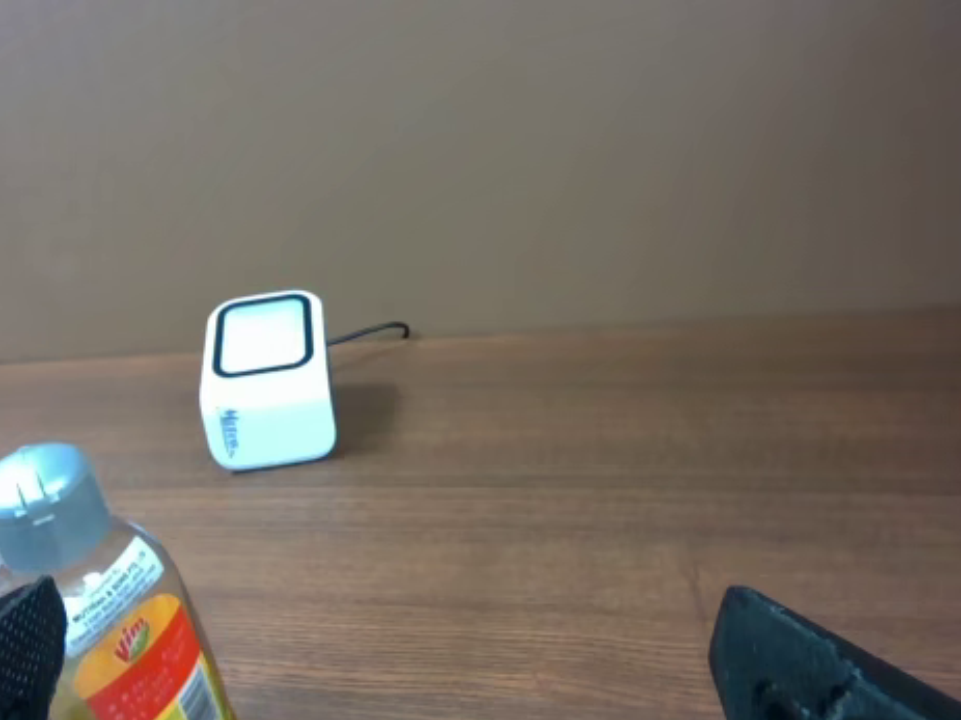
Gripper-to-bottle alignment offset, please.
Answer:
0.075 m to the left / 0.096 m down.
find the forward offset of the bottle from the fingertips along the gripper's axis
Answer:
0.070 m.
